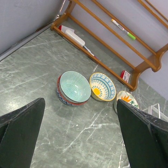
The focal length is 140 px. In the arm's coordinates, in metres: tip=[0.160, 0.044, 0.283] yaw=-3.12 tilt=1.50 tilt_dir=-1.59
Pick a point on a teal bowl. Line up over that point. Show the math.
Teal bowl: pixel (74, 88)
Going straight down, the gripper lands at: (25, 146)
Error right in the picture: about 0.104 m
Error up in the picture: about 0.186 m
Picture right, in the arm's axes = (cos(yaw), sin(yaw)) = (cos(-3.12), sin(-3.12)) = (-1.000, -0.022)
Picture up, in the arm's axes = (-sin(yaw), cos(yaw)) = (0.022, -1.000)
Move = error right * picture right + error up * picture up = 0.104 * (-1.000, -0.022) + 0.186 * (0.022, -1.000) = (-0.100, -0.188) m
Target = tip + move = (0.160, 0.044) + (-0.100, -0.188) = (0.060, -0.144) m
Distance to move = sqrt((-0.100)^2 + (-0.188)^2) = 0.213 m
Lined up to begin with (within 0.02 m)? 0.213 >= 0.02, so no
